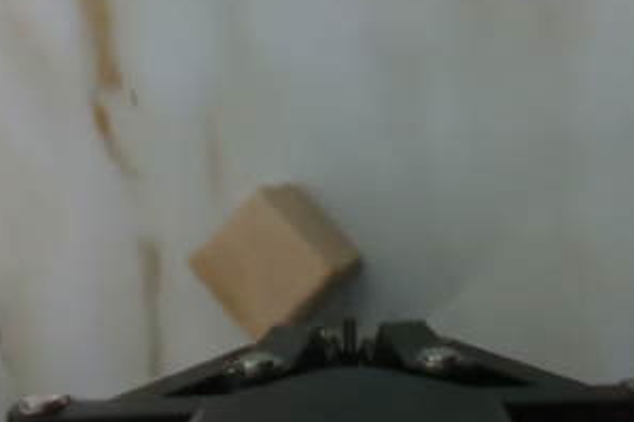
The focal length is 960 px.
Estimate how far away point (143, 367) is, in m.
0.295
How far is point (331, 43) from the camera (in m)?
0.288
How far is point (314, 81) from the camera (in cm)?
28.9
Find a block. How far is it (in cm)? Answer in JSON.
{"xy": [276, 259], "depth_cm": 25.8}
